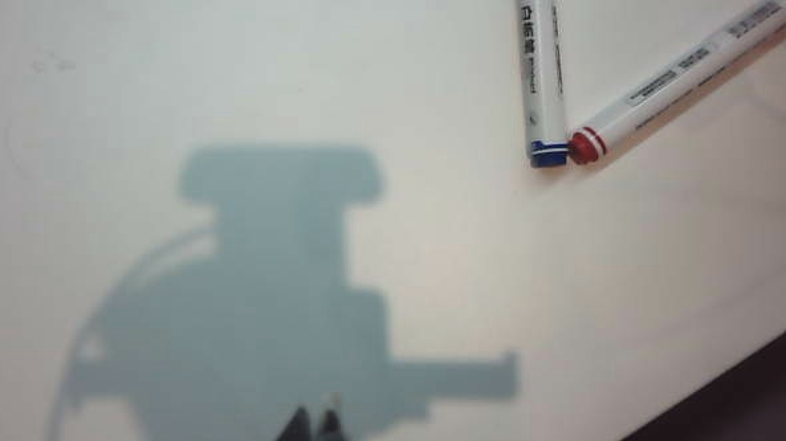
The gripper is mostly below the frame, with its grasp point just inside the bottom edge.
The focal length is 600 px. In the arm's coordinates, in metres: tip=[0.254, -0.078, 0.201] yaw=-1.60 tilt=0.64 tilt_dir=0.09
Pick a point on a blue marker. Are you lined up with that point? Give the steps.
Blue marker: pixel (534, 20)
Spot straight below the gripper: (385, 327)
Gap right in the picture ≈ 0.063 m
Gap up in the picture ≈ 0.136 m
Picture right, in the arm's axes = (cos(yaw), sin(yaw)) = (cos(-1.60), sin(-1.60)) = (-0.029, -1.000)
Picture up, in the arm's axes = (-sin(yaw), cos(yaw)) = (1.000, -0.029)
Move = gap right · picture right + gap up · picture up = 0.063 · (-0.029, -1.000) + 0.136 · (1.000, -0.029) = (0.134, -0.067) m
Target = tip + move = (0.254, -0.078) + (0.134, -0.067) = (0.388, -0.145) m
Distance to move = √(0.134² + (-0.067)²) = 0.150 m
Lined up (within 0.02 m)? 0.150 ≥ 0.02, so no
